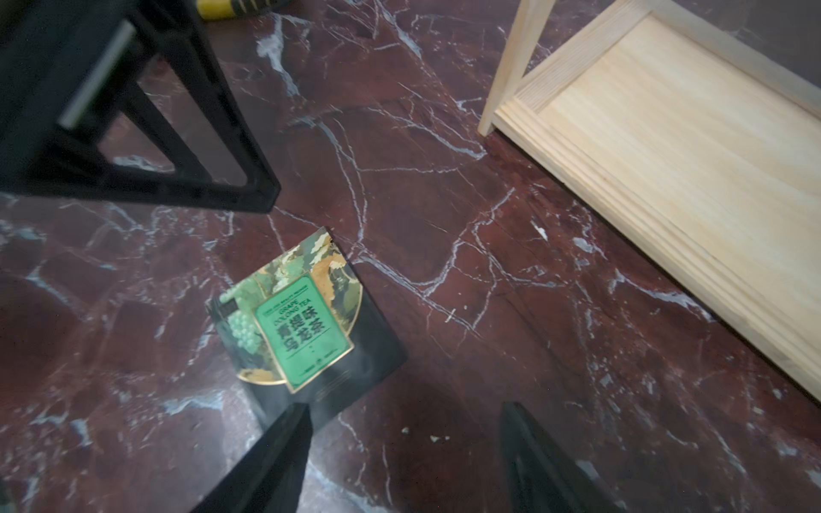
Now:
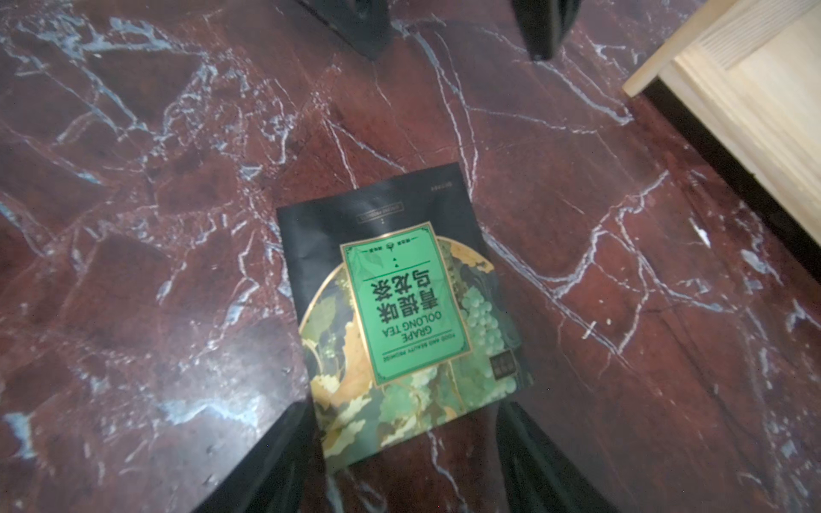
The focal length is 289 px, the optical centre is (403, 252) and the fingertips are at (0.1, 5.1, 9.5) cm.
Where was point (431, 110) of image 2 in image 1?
[332, 177]
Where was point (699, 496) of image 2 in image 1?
[532, 421]
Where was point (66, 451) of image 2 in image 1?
[108, 438]
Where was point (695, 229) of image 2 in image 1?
[536, 228]
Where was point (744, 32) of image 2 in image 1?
[552, 78]
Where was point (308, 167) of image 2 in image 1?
[248, 234]
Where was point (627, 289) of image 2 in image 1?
[480, 281]
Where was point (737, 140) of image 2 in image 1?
[546, 161]
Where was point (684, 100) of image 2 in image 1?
[511, 137]
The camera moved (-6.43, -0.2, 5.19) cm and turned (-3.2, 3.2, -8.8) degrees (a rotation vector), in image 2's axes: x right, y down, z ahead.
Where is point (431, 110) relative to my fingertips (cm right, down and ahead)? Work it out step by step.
In image 1: (332, 177)
Lens distortion: small
Corrected for the turn = (332, 177) rotated by (3.2, -3.2, 8.8) degrees = (327, 147)
Disparity in x = 327 - 431 = -104 px
Pixels from centre = 327 - 403 = -76 px
Depth = (focal length * move right - pixels from centre * move ahead) / disparity = (289 * (-6.43) - (-76) * 5.19) / (-104) = (-1858.27 - (-394.44)) / (-104) = -1463.83 / (-104) = 14.1 cm
Right of the camera: about 1.4 cm
Down from the camera: about -6.5 cm
From the fingertips = (right, down, depth) - fingertips = (1.4, -6.5, 14.1) - (0.1, 5.1, 9.5) = (1.3, -11.6, 4.6) cm
Is that point where the fingertips would close? no
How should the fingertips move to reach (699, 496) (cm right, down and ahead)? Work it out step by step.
In image 1: (532, 421)
Lens distortion: small
Corrected for the turn = (532, 421) rotated by (3.2, -3.2, 8.8) degrees = (485, 412)
Disparity in x = 485 - 699 = -214 px
Pixels from centre = 485 - 403 = 82 px
Depth = (focal length * move right - pixels from centre * move ahead) / disparity = (289 * (-6.43) - 82 * 5.19) / (-214) = (-1858.27 - 425.58) / (-214) = -2283.85 / (-214) = 10.7 cm
Right of the camera: about 11.0 cm
Down from the camera: about 8.5 cm
From the fingertips = (right, down, depth) - fingertips = (11.0, 8.5, 10.7) - (0.1, 5.1, 9.5) = (10.9, 3.4, 1.2) cm
Is that point where the fingertips would close? no
